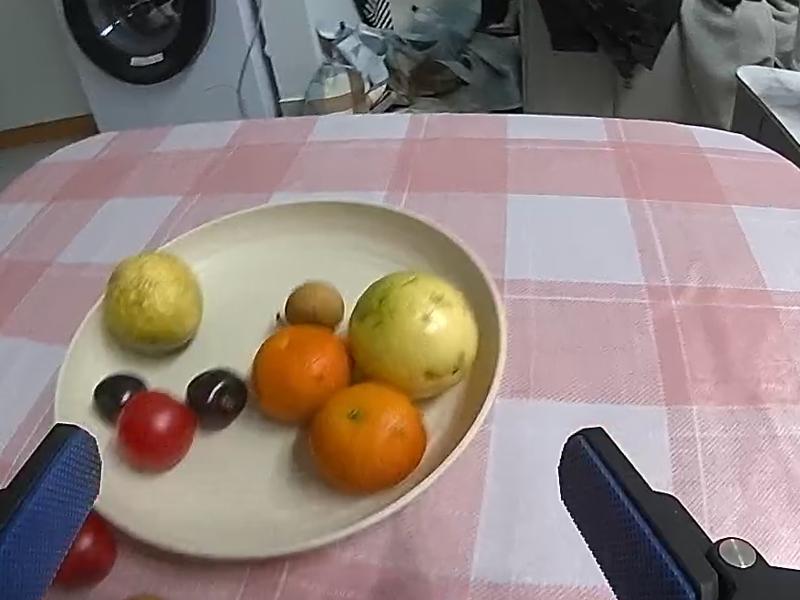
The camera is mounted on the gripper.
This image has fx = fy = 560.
Q1. An arrow drawn on the photo from the red tomato located at (154, 424) to the large orange located at (367, 437) points which way horizontally, left or right?
a: right
b: left
A1. a

Q2. So that the arms' paths don't cross, which object should the right-hand arm in the image handle, the large orange located at (367, 437) or the red tomato located at (154, 424)?
a: the red tomato
b: the large orange
A2. b

Q3. In a per-half count of items, which half's total, right or left, does the plate located at (245, 494) not add to?
a: right
b: left
A3. a

